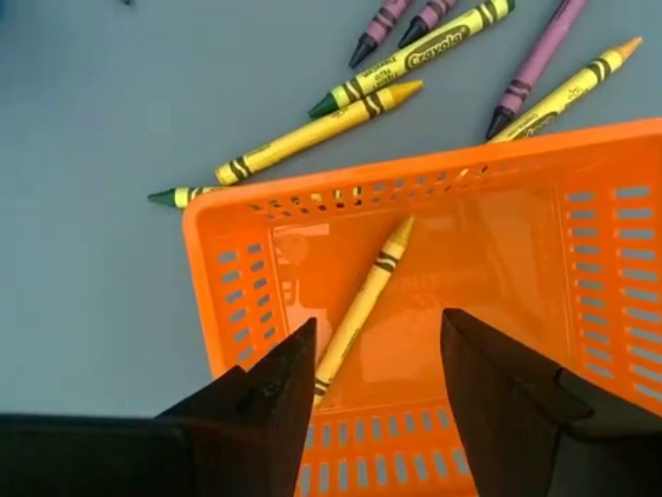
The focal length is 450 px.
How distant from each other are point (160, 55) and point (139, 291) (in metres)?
0.103

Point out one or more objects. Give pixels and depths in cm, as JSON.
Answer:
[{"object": "orange tray", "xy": [600, 193], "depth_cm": 16.0}]

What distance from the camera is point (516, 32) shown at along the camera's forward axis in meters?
0.182

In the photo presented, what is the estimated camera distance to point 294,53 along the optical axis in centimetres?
18.7

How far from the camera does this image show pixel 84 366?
20.4 cm

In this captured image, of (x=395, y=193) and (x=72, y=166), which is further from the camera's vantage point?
(x=72, y=166)

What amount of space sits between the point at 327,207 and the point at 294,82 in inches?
2.27

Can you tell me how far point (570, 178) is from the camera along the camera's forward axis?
0.175 m

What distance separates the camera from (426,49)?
178mm

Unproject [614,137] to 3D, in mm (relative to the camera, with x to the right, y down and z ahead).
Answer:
(78, -31, 123)

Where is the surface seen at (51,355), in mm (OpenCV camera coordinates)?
(-130, 50, 204)

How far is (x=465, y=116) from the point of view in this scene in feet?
0.610

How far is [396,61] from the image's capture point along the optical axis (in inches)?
7.03

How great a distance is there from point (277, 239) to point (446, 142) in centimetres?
8.2

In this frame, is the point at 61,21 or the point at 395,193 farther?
the point at 61,21

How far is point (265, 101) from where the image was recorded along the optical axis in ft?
0.620

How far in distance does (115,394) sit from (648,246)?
0.221 m
